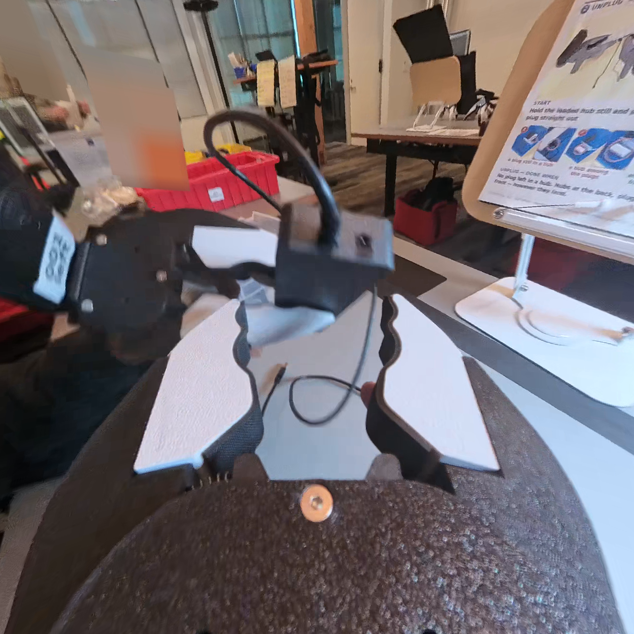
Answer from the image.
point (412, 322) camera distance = 0.11 m
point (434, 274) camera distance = 0.53 m
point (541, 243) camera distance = 1.41 m
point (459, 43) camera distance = 2.21 m
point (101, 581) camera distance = 0.04 m
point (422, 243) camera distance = 2.06 m
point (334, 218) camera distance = 0.09 m
